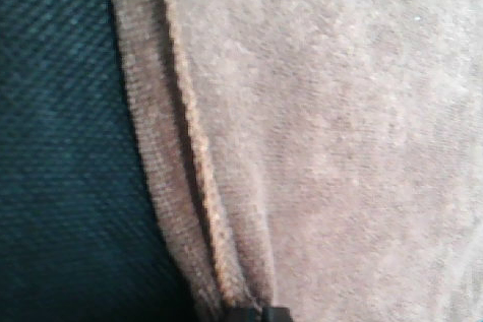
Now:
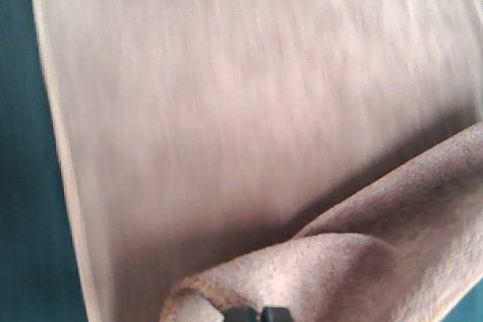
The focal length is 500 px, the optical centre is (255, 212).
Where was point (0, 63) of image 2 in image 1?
out of view
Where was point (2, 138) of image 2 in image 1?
out of view
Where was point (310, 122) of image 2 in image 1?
[400, 60]
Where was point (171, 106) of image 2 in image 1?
out of view
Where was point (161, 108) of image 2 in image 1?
out of view
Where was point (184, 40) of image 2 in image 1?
out of view
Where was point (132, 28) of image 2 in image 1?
out of view
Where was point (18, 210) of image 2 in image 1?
out of view
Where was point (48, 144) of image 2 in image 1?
out of view
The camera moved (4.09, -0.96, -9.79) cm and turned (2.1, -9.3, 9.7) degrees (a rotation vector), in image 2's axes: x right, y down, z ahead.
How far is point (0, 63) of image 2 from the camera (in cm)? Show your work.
Match in image 1: out of view, so can't triangulate
Depth ≈ 18.3 cm
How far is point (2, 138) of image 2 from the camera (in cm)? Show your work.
Match in image 1: out of view, so can't triangulate
Depth ≈ 18.3 cm
